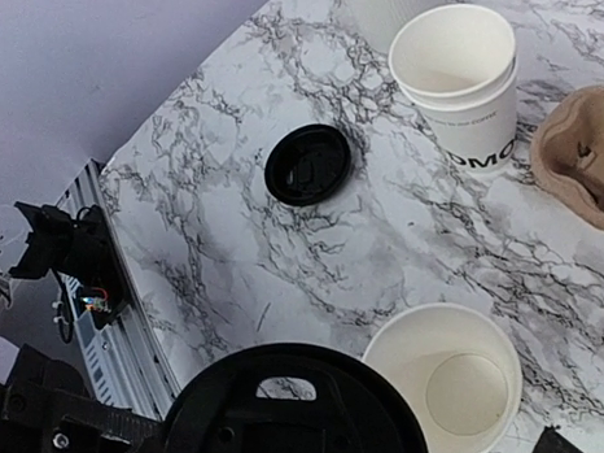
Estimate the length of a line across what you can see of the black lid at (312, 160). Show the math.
Physical span ≈ 8.7 cm
Endpoints: (276, 197), (340, 134)
Span in pixels = sqrt((340 - 276)^2 + (197 - 134)^2) = 90 px
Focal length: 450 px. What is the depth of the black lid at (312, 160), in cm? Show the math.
Distance = focal length * physical span / span in pixels = 450 * 8.7 / 90 = 43.5 cm
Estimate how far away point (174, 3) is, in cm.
58.7
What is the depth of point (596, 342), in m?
0.284
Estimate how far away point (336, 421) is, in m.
0.121
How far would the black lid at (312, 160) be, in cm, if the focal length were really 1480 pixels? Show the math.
Distance = focal length * physical span / span in pixels = 1480 * 8.7 / 90 = 143.1 cm
